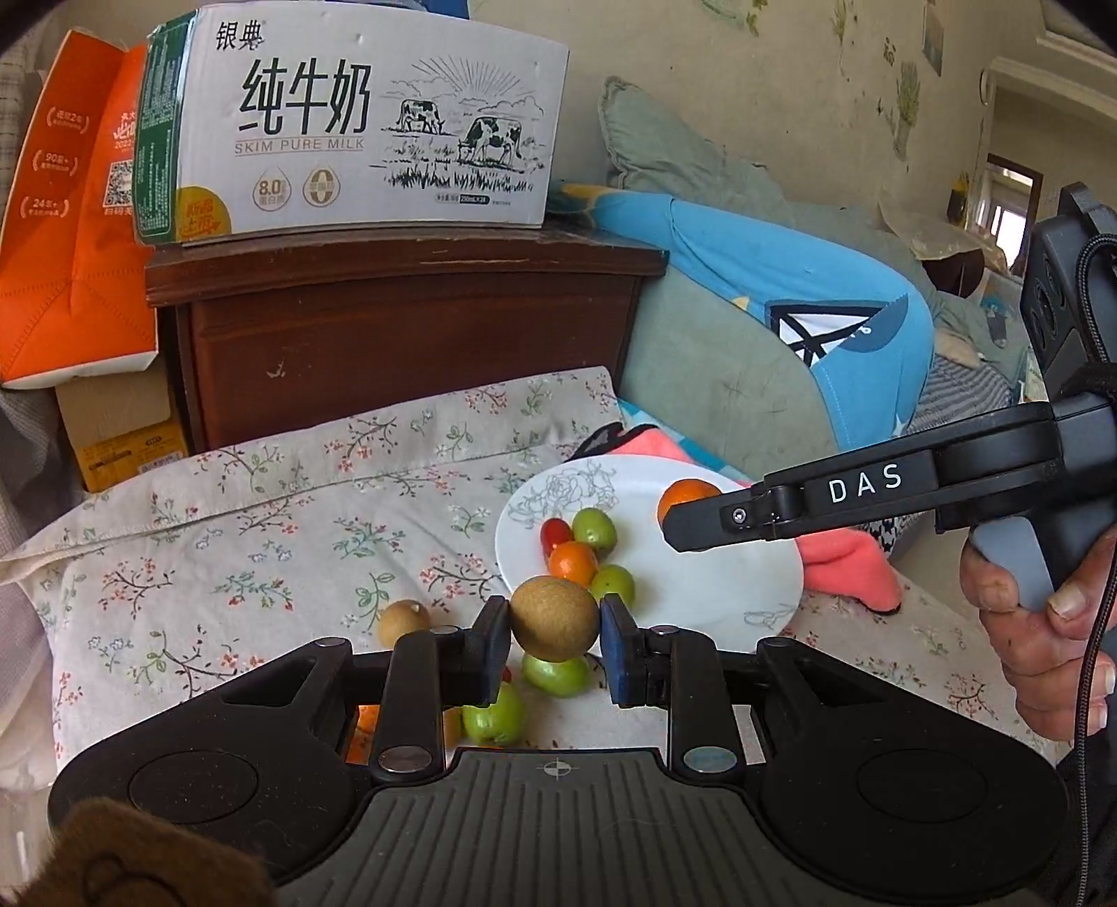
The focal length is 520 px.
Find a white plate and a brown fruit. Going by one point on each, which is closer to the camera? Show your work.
White plate: at (738, 593), depth ≈ 31.1 cm
Brown fruit: at (556, 618), depth ≈ 14.3 cm
Compare the depths: 14.3 < 31.1
Closer to the camera: brown fruit
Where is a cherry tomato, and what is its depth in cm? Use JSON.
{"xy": [552, 534], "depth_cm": 32.6}
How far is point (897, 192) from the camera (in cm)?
151.8
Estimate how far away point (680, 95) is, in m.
0.84
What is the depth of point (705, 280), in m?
0.49
